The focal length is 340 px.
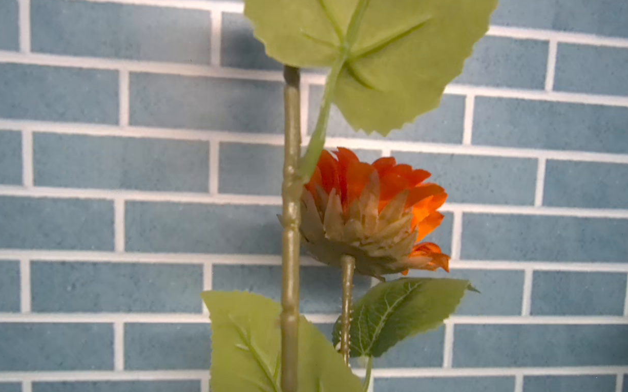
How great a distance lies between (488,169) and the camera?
0.277 meters

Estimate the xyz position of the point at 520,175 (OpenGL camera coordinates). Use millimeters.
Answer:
(158, 13, -282)

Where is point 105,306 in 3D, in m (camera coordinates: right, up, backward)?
(-0.146, -0.072, -0.224)

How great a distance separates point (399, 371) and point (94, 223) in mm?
245

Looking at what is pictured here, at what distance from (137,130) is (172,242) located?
7.6cm

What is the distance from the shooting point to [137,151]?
0.230m

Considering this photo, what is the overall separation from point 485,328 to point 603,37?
0.228 meters

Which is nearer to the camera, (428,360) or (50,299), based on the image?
(50,299)

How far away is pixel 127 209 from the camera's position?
22.8 cm

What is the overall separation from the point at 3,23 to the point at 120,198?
12.6 centimetres

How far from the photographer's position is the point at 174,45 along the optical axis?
0.771 ft

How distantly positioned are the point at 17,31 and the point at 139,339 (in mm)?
207

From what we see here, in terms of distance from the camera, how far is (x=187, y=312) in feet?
0.770

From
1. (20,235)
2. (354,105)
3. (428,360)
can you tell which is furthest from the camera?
(428,360)

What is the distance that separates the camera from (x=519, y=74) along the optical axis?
28.1 centimetres

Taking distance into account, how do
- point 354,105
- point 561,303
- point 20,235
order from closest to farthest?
point 354,105, point 20,235, point 561,303

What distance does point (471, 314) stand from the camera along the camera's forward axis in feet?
0.902

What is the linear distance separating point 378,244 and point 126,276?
17.5cm

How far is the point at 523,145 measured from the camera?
0.927 feet

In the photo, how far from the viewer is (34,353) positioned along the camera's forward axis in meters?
0.215

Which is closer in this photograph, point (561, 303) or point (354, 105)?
point (354, 105)

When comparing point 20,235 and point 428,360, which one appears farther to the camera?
point 428,360

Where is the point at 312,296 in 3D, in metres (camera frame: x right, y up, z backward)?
(-0.002, -0.070, -0.249)
